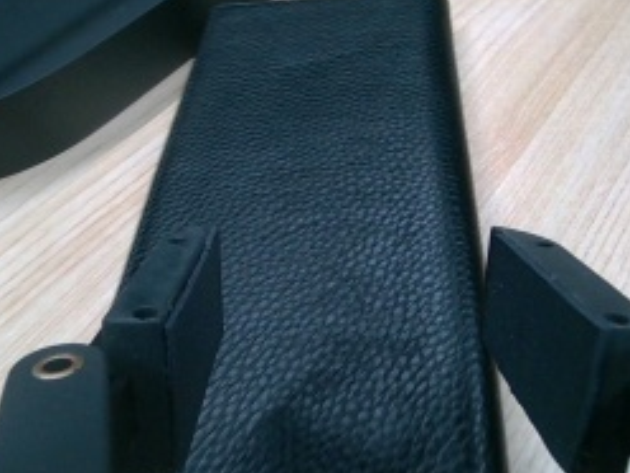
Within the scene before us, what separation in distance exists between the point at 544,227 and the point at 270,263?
82mm

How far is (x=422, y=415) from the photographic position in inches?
4.63

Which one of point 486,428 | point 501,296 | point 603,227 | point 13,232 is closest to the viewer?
point 501,296

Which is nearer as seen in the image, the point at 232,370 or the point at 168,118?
the point at 232,370

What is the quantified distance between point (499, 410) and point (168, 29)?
182 mm

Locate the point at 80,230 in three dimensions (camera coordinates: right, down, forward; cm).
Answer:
(-7.9, -0.2, 18.3)

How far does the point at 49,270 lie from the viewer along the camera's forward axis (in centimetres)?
17.4

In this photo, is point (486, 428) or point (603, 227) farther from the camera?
point (603, 227)

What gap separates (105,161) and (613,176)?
17.3cm

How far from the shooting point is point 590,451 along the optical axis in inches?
2.91

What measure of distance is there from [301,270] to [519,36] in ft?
0.48

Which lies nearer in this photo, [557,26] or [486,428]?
[486,428]

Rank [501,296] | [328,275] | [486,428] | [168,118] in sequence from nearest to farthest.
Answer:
[501,296]
[486,428]
[328,275]
[168,118]

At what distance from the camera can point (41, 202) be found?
7.60 inches

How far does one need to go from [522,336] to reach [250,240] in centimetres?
8.2

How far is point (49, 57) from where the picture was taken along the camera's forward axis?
249mm

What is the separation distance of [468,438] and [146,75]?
17.9 cm

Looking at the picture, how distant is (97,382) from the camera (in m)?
0.06

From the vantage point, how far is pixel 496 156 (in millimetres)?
184

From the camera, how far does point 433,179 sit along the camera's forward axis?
15.6cm

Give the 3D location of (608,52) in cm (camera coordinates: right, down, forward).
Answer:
(11.0, -6.9, 21.0)

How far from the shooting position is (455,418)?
117 mm

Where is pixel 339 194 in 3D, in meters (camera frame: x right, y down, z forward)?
(0.007, -0.012, 0.156)
